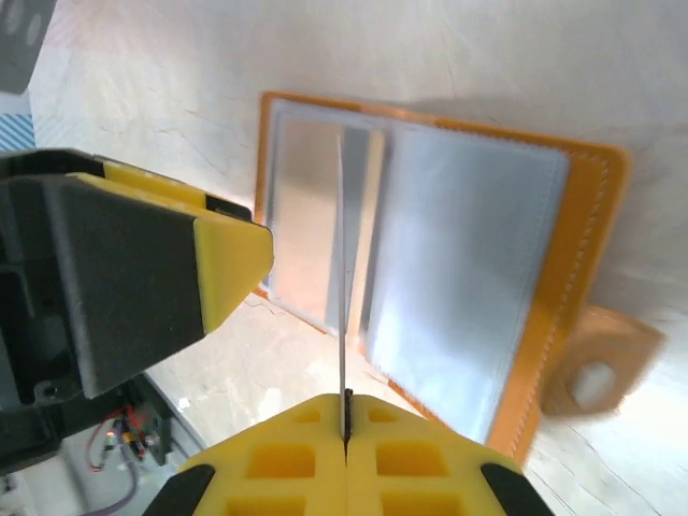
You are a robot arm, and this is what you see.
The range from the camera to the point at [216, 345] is 29.1 centimeters.
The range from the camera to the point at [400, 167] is 14.4 centimeters.
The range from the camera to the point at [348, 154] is 16.4 centimeters.
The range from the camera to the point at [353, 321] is 17.9 centimeters.
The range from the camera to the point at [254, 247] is 14.0 centimeters.
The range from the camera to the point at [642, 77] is 10.6 centimeters.
